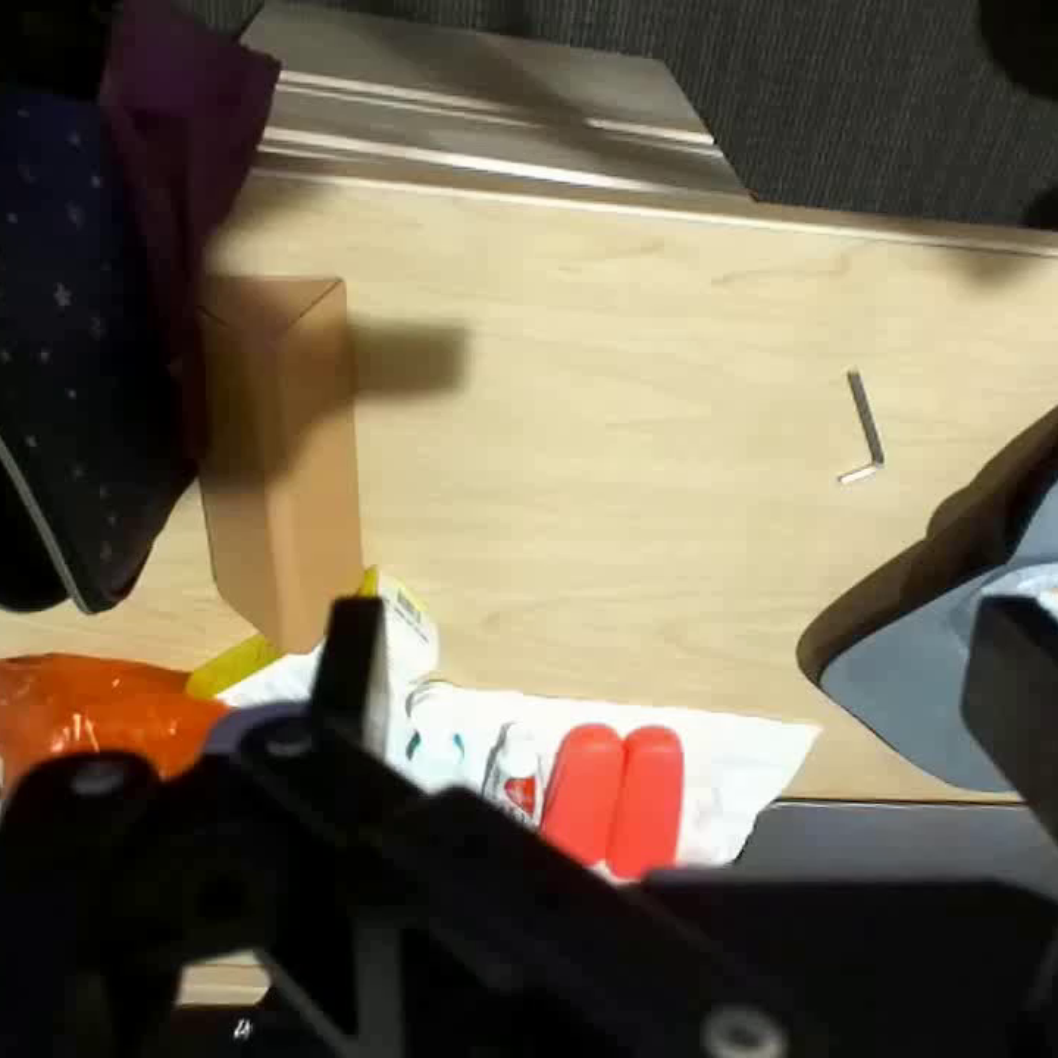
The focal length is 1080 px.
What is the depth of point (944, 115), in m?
1.163
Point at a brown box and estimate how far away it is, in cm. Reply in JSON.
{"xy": [276, 343], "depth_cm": 41.5}
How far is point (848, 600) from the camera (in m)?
0.568
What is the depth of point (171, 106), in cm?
40.8
